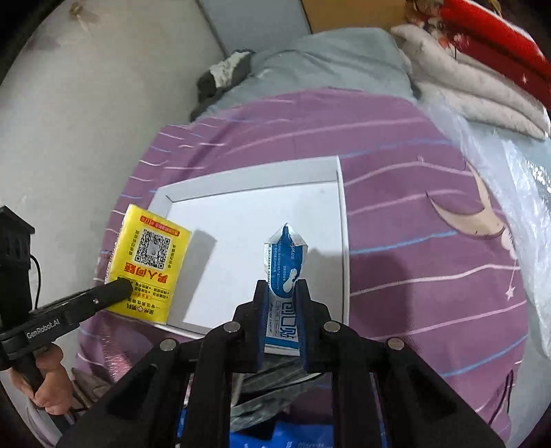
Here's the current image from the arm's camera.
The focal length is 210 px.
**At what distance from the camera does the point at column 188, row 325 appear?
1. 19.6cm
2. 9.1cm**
1

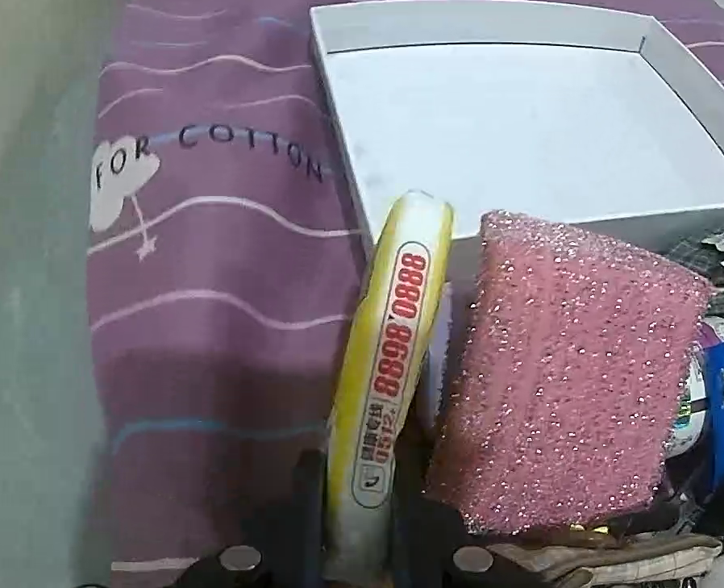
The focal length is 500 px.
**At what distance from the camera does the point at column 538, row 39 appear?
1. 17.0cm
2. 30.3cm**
2

